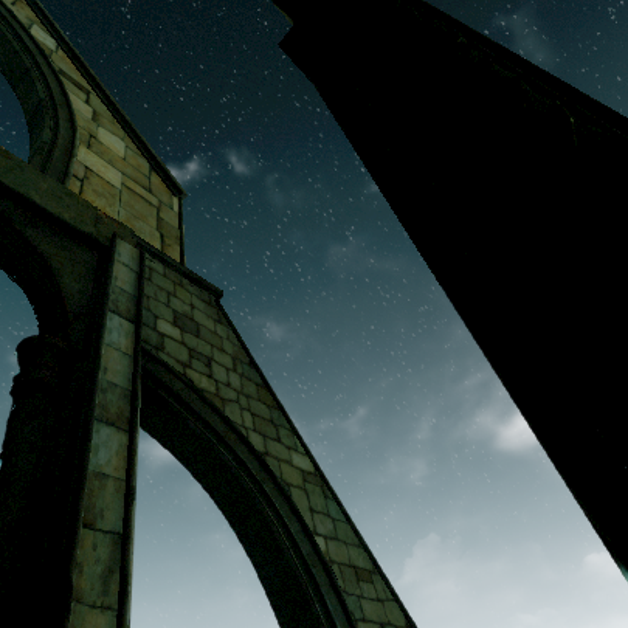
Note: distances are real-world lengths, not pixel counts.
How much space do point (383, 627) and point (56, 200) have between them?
253 inches

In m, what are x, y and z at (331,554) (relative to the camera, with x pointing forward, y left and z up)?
(5.68, -0.18, -2.85)

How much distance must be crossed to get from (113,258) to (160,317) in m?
0.91

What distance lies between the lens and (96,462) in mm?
3943

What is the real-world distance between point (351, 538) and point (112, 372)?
3691mm

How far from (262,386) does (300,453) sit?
1.08 metres

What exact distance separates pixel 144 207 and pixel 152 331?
274 cm

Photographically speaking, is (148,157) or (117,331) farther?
(148,157)

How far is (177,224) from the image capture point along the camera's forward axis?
8.21m

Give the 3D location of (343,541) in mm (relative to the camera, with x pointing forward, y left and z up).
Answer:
(6037, -342, -2866)

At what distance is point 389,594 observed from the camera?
6.08m

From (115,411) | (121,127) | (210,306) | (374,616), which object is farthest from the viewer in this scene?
(121,127)

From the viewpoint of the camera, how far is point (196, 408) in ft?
18.4

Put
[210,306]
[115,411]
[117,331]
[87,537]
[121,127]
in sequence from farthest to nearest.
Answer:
[121,127], [210,306], [117,331], [115,411], [87,537]

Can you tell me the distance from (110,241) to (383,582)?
5.59 m

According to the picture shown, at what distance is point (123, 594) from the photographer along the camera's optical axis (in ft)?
11.0

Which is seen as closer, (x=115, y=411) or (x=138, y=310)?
(x=115, y=411)

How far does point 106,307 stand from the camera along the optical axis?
17.3 ft

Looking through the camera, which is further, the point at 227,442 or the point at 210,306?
the point at 210,306

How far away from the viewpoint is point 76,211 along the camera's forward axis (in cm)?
613

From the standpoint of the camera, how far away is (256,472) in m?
5.71

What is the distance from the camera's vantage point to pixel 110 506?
149 inches

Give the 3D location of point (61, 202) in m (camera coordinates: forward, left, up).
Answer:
(6.01, 3.15, 1.36)
